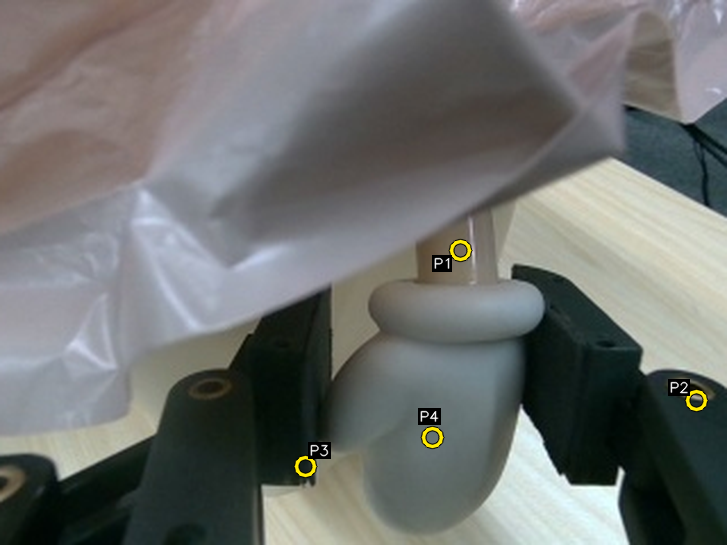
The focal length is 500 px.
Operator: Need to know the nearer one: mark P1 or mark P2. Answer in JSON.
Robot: {"result": "mark P2"}
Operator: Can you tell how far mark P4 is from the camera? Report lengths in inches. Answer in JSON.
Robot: {"result_in": 3.3}
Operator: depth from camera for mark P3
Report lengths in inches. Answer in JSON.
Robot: {"result_in": 3.1}
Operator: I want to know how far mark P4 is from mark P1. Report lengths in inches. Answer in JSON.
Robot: {"result_in": 1.3}
